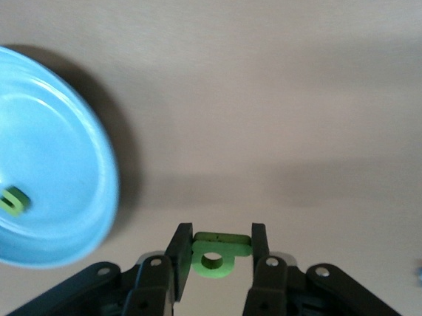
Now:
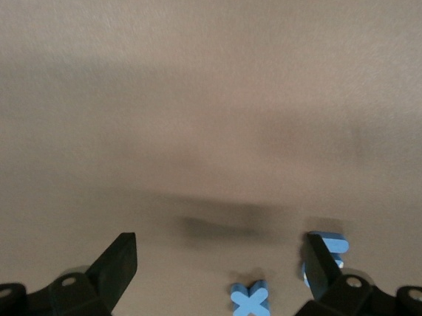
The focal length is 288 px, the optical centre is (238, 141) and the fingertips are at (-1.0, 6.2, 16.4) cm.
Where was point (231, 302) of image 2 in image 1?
[420, 281]
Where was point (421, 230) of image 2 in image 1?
out of view
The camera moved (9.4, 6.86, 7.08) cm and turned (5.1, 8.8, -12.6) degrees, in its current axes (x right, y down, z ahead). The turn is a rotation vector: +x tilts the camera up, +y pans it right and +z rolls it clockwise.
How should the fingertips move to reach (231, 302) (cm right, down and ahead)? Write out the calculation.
Same point in image 1: (420, 281)
Lens distortion: small
Corrected for the turn = (420, 281) rotated by (-5.1, -8.8, 12.6) degrees = (335, 334)
Shift in x = 335 − 231 = 104 px
Pixels from centre = 335 − 238 = 97 px
Depth = (focal length × move right − pixels from centre × move ahead) / shift = (288 × 9.4 − 97 × 7.08) / 104 = (2707.2 − 686.76) / 104 = 2020.44 / 104 = 19.4 cm
Right of the camera = (x − centre x) × depth / focal length = (231 − 238) × 19.4 / 288 = -0.5 cm
Down from the camera = (y − centre y) × depth / focal length = (302 − 141) × 19.4 / 288 = 10.8 cm
Offset = (right, down, depth) − fingertips = (-0.5, 10.8, 19.4) − (-1.0, 6.2, 16.4) = (0.5, 4.6, 3.0) cm
Would the fingertips close on that exact spot? no
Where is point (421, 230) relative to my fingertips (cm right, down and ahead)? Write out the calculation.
Same point in image 1: out of view, so can't triangulate
Depth ≈ 18.0 cm
Right of the camera ≈ 11.6 cm
Down from the camera ≈ 5.6 cm
Offset = (right, down, depth) − fingertips = (11.6, 5.6, 18.0) − (-1.0, 6.2, 16.4) = (12.6, -0.6, 1.6) cm
Would the fingertips close on that exact spot? no
